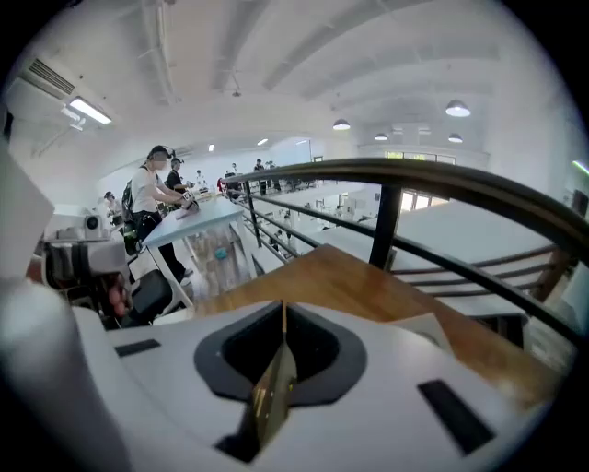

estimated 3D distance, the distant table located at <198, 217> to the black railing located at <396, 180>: 54.2 in
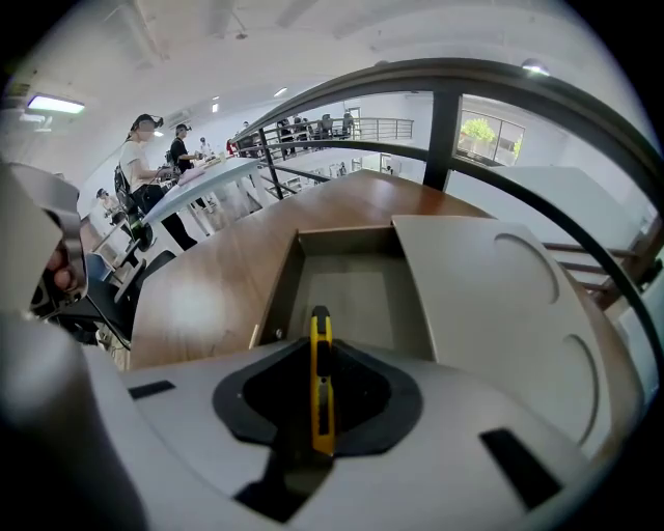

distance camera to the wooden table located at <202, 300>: 6.9 in
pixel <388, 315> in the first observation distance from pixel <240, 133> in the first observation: 185.0 in
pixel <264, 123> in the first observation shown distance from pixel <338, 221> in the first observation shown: 177.6 in
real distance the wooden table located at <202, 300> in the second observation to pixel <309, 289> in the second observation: 5.8 in
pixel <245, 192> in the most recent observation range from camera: 115.5 in
